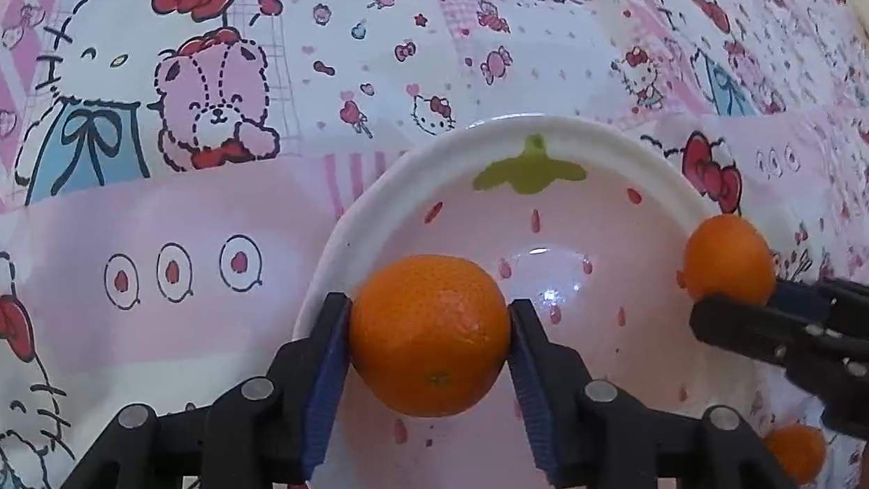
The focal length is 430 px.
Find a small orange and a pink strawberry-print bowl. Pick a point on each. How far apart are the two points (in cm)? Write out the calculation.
Small orange: at (430, 320), depth ≈ 9.4 cm
Pink strawberry-print bowl: at (577, 219), depth ≈ 17.6 cm
Offset in the image plane ≈ 6.6 cm
Depth offset = 17.6 - 9.4 = 8.2 cm
Total distance = √(offset in the image plane² + depth offset²) = √(6.6² + 8.2²) = 10.5 cm
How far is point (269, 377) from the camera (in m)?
0.078
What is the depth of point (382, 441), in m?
0.127
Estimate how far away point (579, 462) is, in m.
0.061
